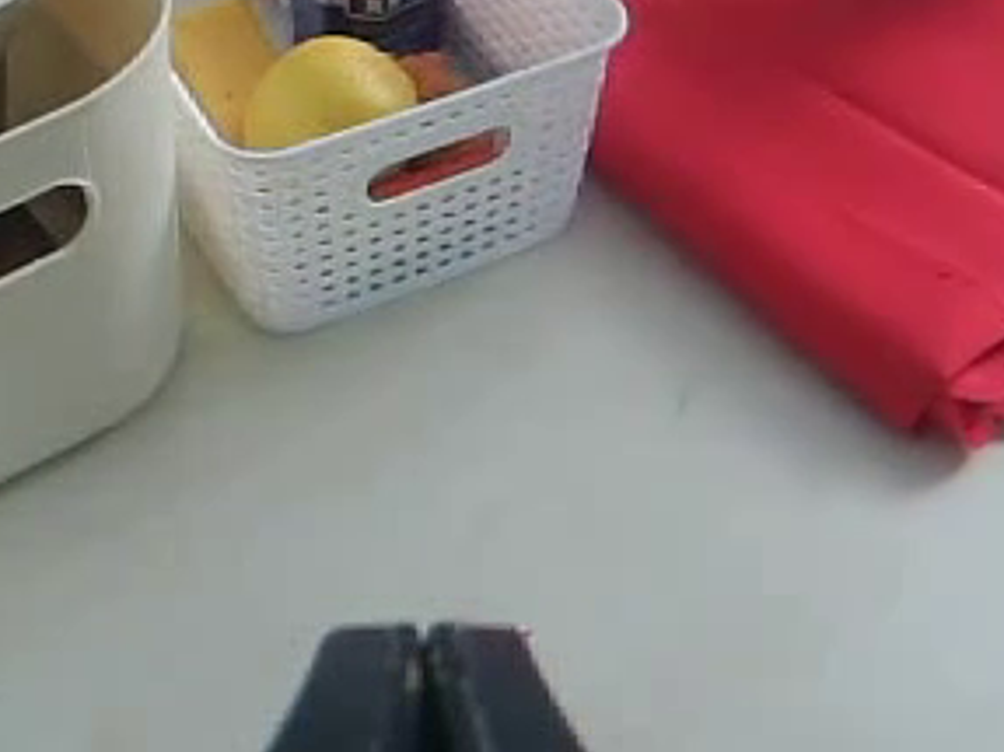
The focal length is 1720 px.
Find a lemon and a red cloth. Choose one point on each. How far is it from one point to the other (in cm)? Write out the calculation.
Lemon: pixel (323, 89), depth ~ 58.2 cm
Red cloth: pixel (981, 145), depth ~ 63.6 cm
Difference in the image plane ~ 24.0 cm
Depth difference = 63.6 - 58.2 = 5.4 cm
Distance = sqrt(difference in the image plane**2 + depth difference**2) = sqrt(24.0**2 + 5.4**2) = 24.6 cm
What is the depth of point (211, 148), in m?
0.522
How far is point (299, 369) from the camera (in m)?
0.569
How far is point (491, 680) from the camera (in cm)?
10.6
